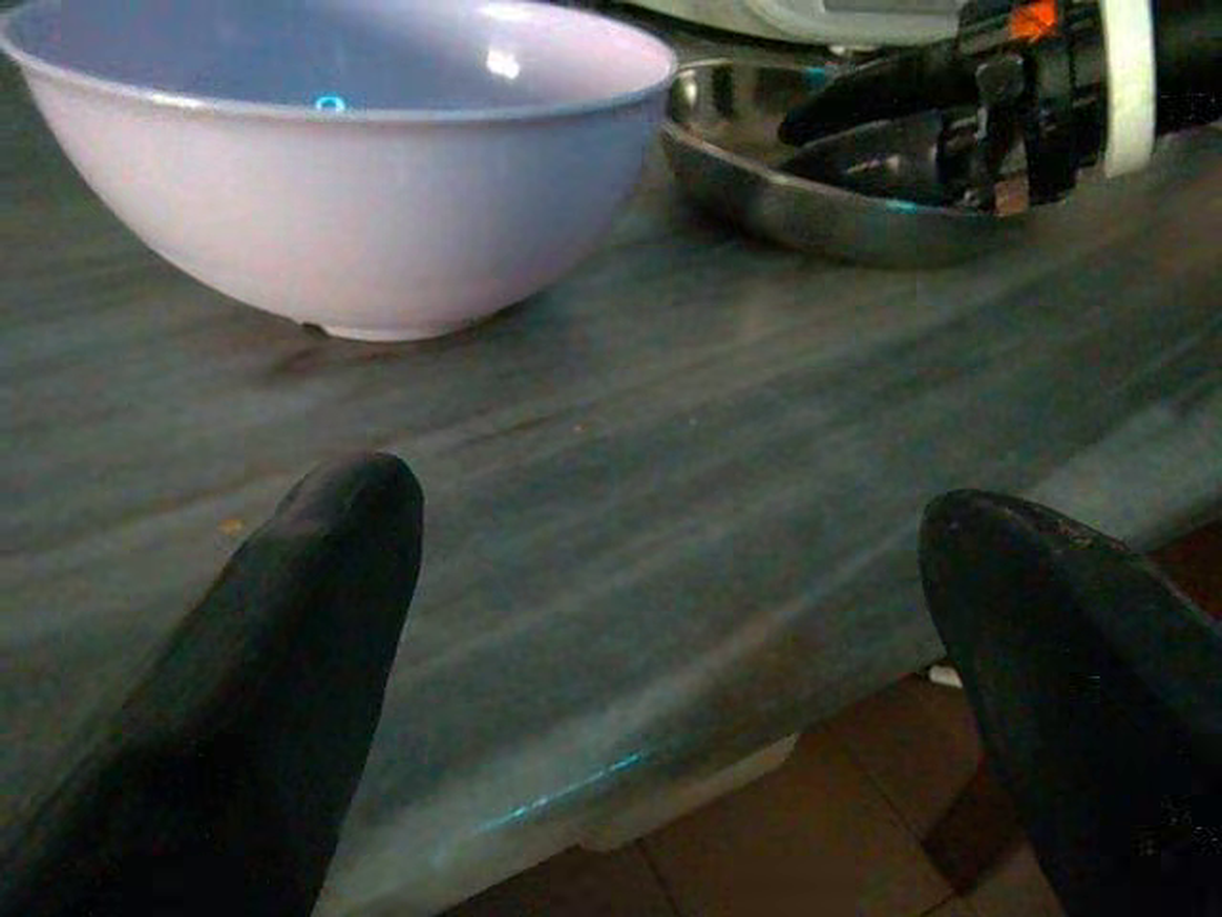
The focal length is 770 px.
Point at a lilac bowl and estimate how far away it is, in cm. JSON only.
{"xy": [344, 170], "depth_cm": 14.6}
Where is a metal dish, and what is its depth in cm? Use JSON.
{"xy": [841, 199], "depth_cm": 25.4}
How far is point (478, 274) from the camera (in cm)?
17.8
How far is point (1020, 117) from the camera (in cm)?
23.9
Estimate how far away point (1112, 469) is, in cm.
20.8
